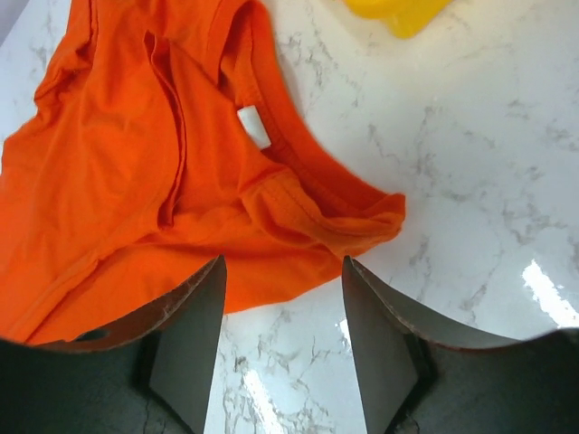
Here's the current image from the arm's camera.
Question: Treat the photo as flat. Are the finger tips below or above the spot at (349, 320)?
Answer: In the photo, the finger tips are above the spot at (349, 320).

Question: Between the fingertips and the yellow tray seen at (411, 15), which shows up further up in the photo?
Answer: The yellow tray seen at (411, 15) is further up in the photo.

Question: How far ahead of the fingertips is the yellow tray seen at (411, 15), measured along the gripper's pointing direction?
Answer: About 110 mm, forward only.

